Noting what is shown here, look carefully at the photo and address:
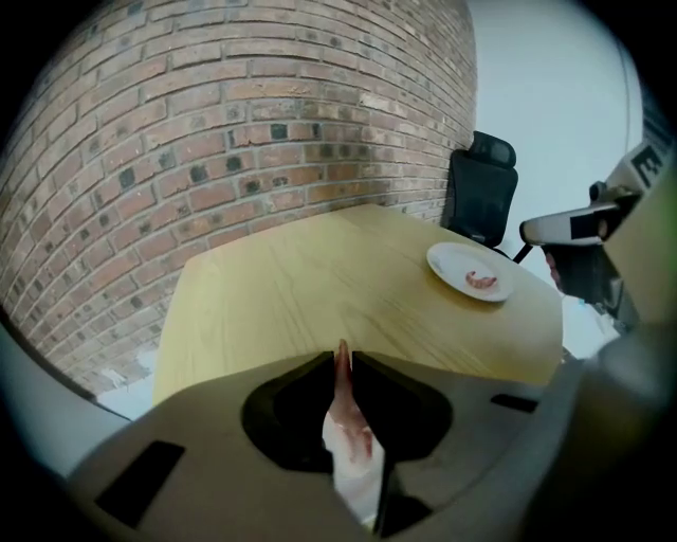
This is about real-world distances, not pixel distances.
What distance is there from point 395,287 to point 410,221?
0.898 ft

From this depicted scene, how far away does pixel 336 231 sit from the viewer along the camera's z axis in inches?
14.44

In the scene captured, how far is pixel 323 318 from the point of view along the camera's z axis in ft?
0.589

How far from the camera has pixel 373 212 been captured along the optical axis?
47.4cm

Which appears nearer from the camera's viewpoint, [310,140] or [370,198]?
[310,140]

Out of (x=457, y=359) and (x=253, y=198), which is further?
(x=253, y=198)

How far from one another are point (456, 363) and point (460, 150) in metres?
1.129

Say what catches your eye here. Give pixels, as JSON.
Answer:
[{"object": "shrimp", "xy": [341, 397]}]

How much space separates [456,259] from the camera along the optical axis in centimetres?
24.5

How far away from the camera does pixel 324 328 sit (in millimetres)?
168

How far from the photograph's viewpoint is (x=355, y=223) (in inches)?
15.70

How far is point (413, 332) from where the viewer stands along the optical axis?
156 millimetres

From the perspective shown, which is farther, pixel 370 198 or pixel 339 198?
pixel 370 198

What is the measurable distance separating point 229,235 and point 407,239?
0.443m

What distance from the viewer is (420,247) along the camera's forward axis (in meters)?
0.293

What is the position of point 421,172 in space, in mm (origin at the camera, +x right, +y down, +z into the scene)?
(387, -481, 633)

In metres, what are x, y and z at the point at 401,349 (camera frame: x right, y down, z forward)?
(0.061, 0.076, 0.143)

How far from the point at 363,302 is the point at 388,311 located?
3.3cm
